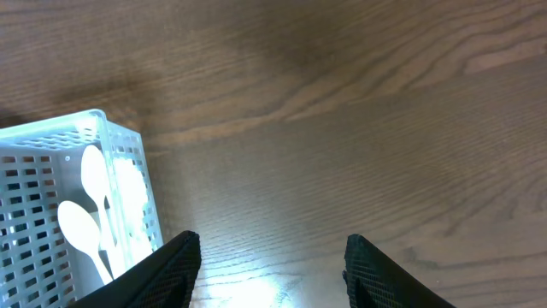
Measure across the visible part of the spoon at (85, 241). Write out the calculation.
Physical size ≈ 3.0 cm
Edges: (77, 249), (98, 231)
Size in pixels = √((98 − 77)² + (249 − 231)²) = 28 px
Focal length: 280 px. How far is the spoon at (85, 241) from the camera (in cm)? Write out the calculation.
Depth = focal length × physical size / size in pixels = 280 × 3.0 / 28 = 30.0 cm
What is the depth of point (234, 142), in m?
0.328
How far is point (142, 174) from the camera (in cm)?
30.9
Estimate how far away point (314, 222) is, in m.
0.325
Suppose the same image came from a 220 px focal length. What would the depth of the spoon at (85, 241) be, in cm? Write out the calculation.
Depth = focal length × physical size / size in pixels = 220 × 3.0 / 28 = 23.6 cm
